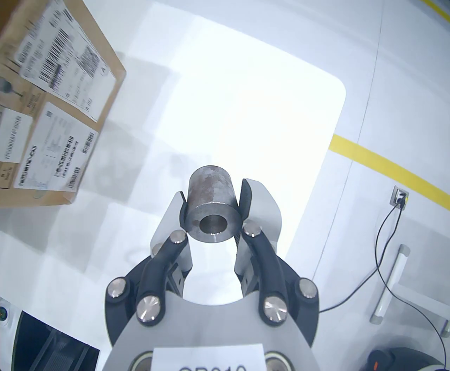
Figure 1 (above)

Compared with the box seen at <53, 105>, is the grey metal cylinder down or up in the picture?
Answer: down
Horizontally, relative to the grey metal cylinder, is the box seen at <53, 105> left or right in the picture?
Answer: left
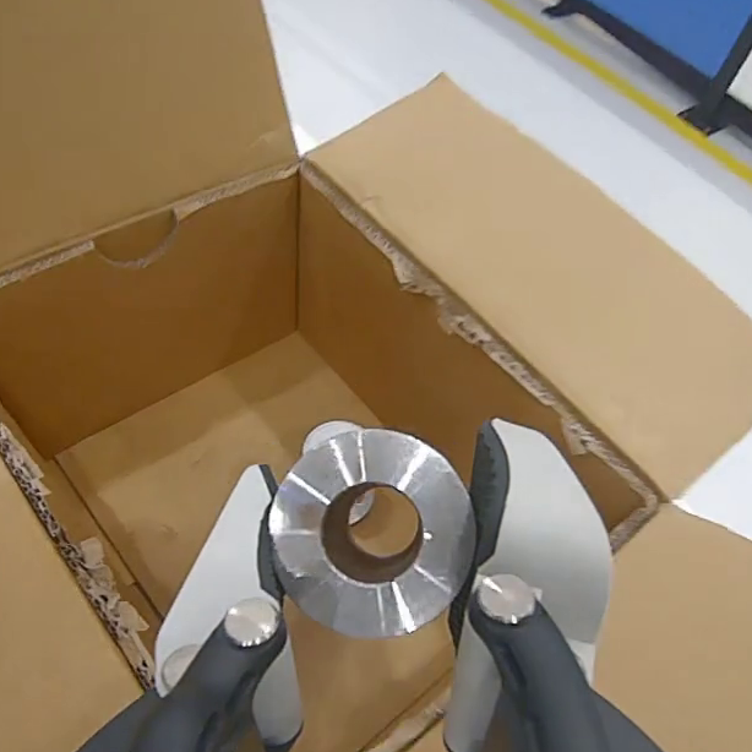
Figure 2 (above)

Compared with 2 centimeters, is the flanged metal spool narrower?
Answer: No.
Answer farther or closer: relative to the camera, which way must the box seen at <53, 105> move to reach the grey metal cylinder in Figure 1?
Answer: closer
